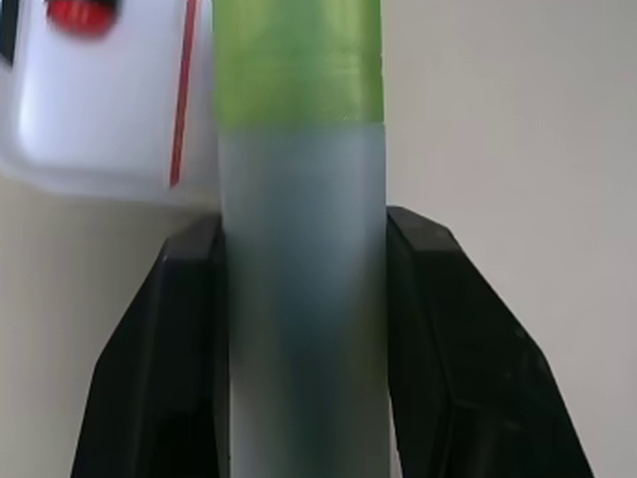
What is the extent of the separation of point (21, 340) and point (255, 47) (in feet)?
0.380

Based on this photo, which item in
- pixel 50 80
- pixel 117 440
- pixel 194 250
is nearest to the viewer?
pixel 117 440

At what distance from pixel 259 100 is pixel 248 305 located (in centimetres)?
3.0

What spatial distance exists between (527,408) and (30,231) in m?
0.140

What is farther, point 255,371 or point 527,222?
point 527,222

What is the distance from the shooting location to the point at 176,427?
77mm

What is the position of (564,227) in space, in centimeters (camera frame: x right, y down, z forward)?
(5.9, -0.3, 18.3)

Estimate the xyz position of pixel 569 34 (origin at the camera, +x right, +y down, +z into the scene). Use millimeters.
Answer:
(61, -51, 184)

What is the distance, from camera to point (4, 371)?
7.11 inches

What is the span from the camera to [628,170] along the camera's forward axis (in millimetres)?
184

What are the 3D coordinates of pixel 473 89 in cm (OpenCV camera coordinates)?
(3.8, -3.7, 18.3)

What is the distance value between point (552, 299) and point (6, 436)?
140 millimetres

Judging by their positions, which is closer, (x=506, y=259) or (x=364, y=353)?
(x=364, y=353)

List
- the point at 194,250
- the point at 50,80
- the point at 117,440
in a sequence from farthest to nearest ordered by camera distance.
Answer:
1. the point at 50,80
2. the point at 194,250
3. the point at 117,440

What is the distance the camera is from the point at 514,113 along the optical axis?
18.4cm

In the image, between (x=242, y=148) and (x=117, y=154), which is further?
(x=117, y=154)

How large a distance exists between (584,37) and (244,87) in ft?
0.373

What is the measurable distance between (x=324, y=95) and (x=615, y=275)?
11.1 centimetres

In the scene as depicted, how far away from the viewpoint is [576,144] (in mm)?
184

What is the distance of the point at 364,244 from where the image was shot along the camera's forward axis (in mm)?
109

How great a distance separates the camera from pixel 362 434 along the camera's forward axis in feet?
0.364

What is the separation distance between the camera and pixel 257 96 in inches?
4.08

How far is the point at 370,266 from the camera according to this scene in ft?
0.361
